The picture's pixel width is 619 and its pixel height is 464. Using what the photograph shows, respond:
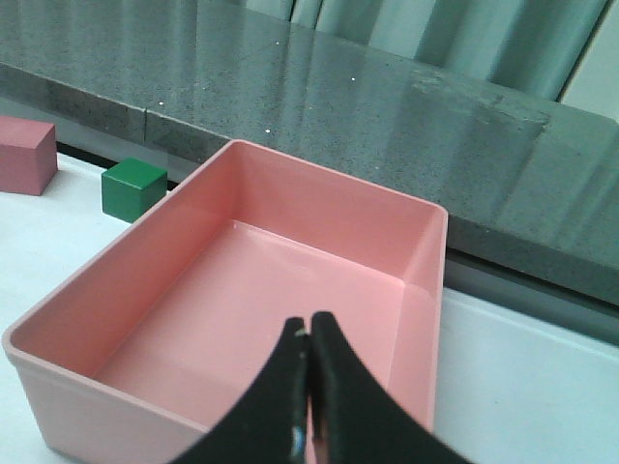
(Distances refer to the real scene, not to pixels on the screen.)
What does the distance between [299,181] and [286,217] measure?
49 mm

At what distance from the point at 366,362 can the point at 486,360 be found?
128 mm

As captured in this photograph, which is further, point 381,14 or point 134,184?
point 381,14

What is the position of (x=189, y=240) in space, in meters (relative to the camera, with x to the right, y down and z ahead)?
(-0.117, 0.017, 0.446)

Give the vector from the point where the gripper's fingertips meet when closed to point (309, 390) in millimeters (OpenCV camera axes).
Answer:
(-1, 1, -26)

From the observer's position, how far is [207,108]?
0.57m

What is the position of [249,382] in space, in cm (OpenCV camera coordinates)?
(-5.0, 12.5, 37.2)

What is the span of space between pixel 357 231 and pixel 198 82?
309mm

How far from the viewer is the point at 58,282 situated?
0.42m

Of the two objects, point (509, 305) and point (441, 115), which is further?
point (441, 115)

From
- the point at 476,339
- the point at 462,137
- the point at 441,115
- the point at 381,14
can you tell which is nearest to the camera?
the point at 476,339

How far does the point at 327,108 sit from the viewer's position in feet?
2.19

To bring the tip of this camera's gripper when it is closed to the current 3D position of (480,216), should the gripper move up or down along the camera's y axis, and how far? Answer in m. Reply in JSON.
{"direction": "up", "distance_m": 0.038}

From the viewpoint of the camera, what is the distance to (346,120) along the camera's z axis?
647 mm

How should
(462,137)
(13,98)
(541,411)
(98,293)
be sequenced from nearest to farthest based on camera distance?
1. (98,293)
2. (541,411)
3. (13,98)
4. (462,137)

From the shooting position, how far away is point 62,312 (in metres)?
0.29

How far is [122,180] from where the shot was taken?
0.49 metres

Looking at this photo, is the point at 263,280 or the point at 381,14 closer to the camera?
the point at 263,280

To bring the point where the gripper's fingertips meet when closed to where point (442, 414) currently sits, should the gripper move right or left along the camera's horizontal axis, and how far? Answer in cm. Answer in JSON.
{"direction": "right", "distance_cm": 10.7}

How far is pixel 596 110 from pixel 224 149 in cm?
79.5

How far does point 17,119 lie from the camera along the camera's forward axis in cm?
52.6

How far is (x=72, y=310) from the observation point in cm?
30.4

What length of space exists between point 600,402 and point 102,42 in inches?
29.51

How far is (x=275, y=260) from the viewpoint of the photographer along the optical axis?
1.649 feet

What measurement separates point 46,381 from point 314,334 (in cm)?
22.0

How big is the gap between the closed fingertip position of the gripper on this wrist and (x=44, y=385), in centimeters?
21.2

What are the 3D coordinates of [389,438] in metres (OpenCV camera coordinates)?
(0.010, 0.030, 0.066)
